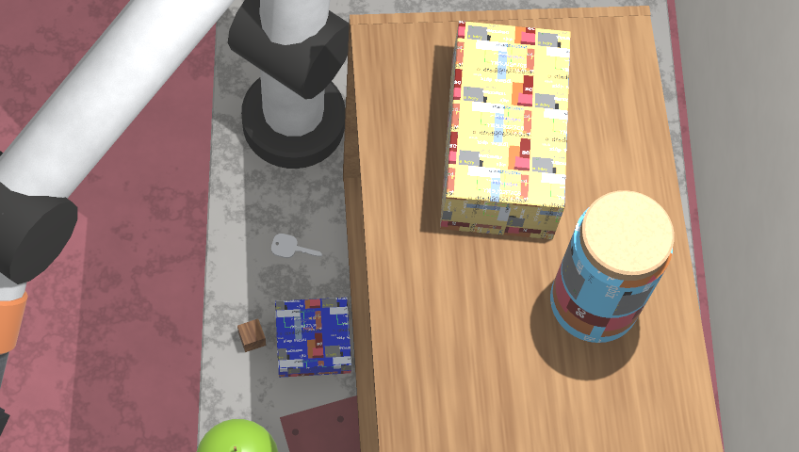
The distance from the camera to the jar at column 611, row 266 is 1.06 meters.
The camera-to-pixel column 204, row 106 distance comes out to 2.32 meters.
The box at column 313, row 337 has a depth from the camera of 1.49 meters.
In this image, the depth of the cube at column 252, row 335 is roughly 1.49 meters.
